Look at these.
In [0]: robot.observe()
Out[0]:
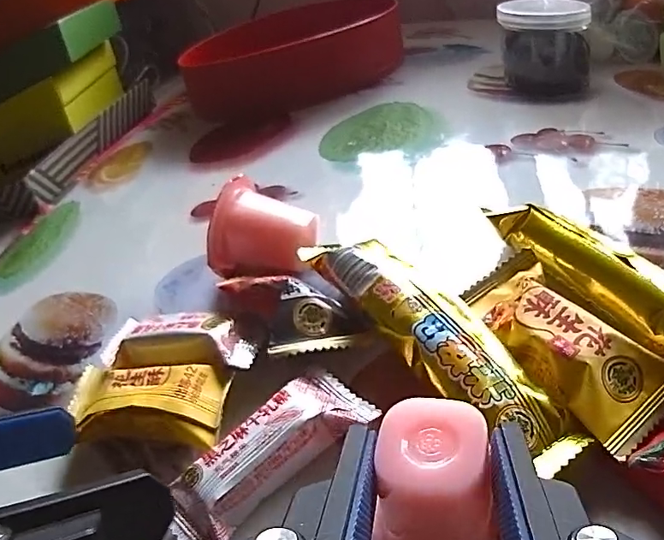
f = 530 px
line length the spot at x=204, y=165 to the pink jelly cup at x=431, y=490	31.9 cm
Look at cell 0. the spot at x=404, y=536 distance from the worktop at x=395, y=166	22.2 cm
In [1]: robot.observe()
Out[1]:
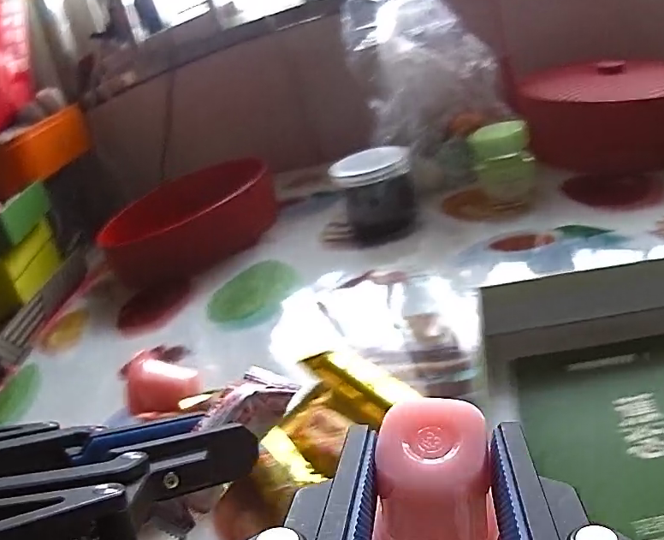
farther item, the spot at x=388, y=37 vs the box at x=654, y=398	the spot at x=388, y=37
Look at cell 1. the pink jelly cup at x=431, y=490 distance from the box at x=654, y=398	17.4 cm
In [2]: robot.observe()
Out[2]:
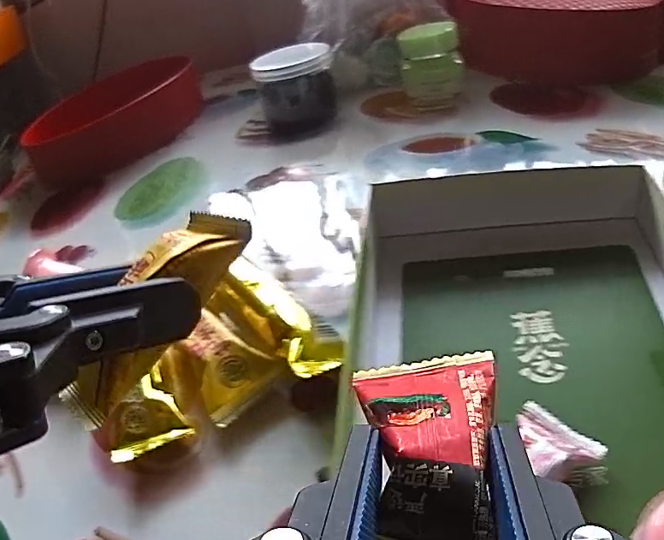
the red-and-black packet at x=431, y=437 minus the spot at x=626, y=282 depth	-11.2 cm
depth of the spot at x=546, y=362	20.1 cm
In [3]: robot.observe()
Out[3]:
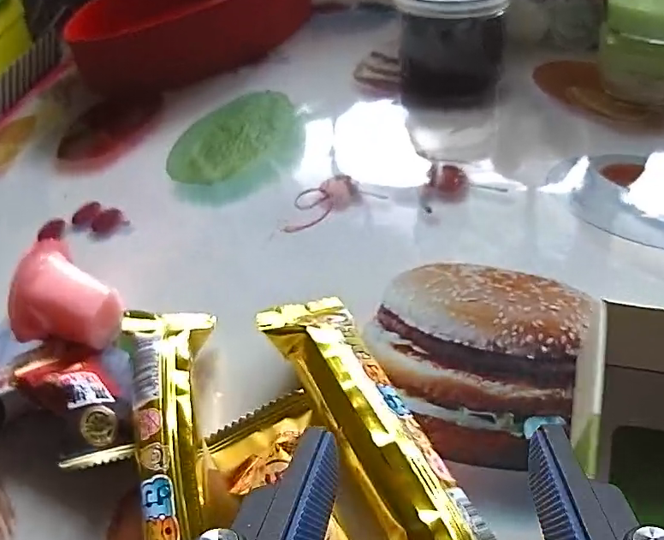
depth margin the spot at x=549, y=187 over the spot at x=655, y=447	9.0 cm
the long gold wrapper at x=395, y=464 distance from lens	13.6 cm
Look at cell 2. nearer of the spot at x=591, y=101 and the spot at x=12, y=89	the spot at x=591, y=101
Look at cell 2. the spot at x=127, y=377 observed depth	14.6 cm
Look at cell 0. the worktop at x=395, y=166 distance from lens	29.7 cm
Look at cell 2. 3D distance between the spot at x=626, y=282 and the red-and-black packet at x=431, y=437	16.5 cm
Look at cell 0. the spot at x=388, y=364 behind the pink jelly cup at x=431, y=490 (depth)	8.2 cm
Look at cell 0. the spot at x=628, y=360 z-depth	13.7 cm
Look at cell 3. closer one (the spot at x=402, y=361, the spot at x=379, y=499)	the spot at x=379, y=499
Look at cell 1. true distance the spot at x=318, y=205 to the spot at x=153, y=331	23.2 cm
